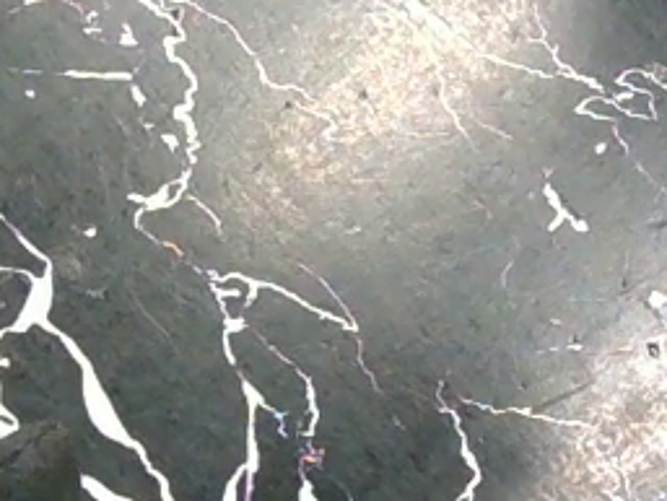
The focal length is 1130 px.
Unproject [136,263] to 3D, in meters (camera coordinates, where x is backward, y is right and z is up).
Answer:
(-0.303, -0.051, -0.004)

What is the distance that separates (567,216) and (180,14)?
11.5 centimetres

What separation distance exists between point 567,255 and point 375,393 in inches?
2.47

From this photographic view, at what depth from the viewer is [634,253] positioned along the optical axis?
29.5 centimetres

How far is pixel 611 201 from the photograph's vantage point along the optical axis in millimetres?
295

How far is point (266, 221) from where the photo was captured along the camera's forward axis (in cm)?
30.1

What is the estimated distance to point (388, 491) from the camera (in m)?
0.297

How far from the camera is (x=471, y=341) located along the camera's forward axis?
0.297 m

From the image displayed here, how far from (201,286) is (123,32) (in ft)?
0.230

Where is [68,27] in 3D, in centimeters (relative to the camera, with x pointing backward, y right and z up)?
(-30.6, -6.9, 5.8)

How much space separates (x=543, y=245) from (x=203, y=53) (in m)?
0.103

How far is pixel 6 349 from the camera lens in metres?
0.304

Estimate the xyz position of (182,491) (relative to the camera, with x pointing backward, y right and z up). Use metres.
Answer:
(-0.300, -0.039, -0.065)

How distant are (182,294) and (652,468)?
13.3 centimetres

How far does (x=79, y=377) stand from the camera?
303 mm

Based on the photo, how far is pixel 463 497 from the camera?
29.5cm

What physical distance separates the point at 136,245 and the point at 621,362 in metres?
0.133

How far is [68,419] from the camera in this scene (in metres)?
0.303
